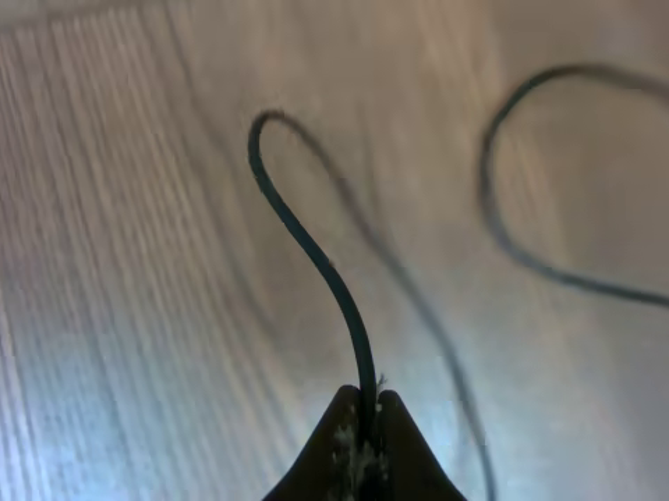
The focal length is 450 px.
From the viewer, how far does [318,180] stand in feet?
0.807

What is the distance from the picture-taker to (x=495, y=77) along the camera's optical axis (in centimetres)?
25.7

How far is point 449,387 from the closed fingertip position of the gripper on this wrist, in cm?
15.3

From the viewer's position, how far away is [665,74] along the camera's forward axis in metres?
0.260

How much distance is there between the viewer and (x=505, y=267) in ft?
0.795

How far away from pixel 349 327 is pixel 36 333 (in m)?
0.152

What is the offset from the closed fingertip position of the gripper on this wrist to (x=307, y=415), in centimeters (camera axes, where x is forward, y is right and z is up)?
(13.5, -2.1, -4.9)

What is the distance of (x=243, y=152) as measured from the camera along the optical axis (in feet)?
0.810

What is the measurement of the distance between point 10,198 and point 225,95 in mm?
119

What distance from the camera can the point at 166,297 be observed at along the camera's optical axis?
236mm

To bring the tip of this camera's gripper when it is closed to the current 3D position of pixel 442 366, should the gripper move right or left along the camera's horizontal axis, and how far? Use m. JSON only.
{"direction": "right", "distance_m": 0.050}

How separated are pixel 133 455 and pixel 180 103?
0.180 metres

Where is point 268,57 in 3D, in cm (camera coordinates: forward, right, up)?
(25.4, -3.6, 10.7)

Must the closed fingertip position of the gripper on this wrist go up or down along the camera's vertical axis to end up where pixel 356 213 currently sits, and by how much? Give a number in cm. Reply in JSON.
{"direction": "up", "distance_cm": 5.4}

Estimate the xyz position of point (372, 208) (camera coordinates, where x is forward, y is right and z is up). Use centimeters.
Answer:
(24.5, 2.1, 2.3)

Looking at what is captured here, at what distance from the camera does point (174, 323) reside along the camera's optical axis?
23.5 centimetres

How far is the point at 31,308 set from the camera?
23.4 cm

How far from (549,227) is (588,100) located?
0.272 ft

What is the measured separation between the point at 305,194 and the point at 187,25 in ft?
0.376

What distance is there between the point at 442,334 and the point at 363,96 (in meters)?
0.138

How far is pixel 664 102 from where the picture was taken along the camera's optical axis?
258mm

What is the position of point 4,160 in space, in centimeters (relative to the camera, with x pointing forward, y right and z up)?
(24.3, -16.6, 4.6)

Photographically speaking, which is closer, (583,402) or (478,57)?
(583,402)
